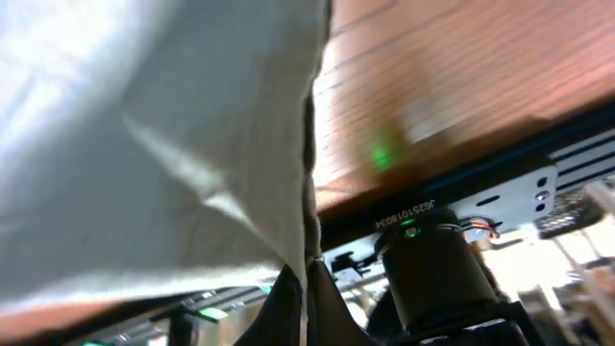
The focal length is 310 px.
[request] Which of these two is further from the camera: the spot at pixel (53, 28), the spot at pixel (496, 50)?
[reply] The spot at pixel (496, 50)
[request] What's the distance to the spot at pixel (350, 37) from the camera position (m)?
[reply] About 0.15 metres
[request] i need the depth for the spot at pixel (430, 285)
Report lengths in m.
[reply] About 0.19 metres
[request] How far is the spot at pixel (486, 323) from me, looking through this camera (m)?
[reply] About 0.16 metres
